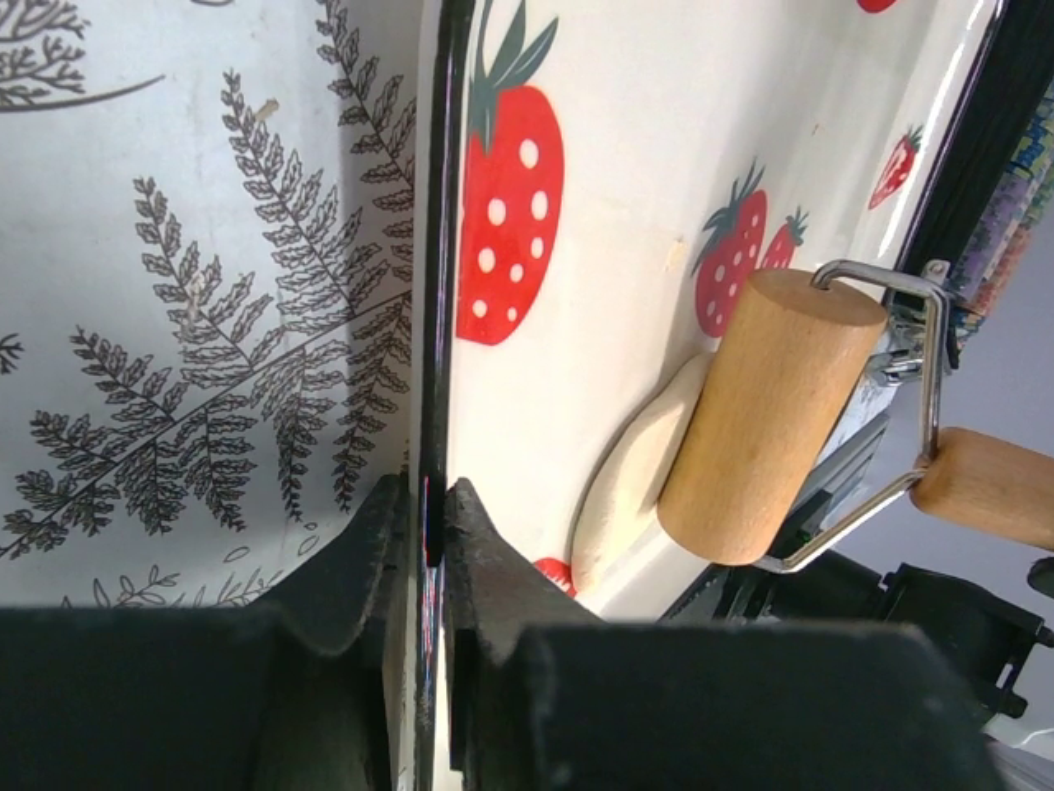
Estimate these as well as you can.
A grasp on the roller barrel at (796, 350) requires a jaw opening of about 1.5 inches.
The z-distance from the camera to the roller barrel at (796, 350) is 8.0 inches.
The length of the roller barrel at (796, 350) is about 3.7 inches.
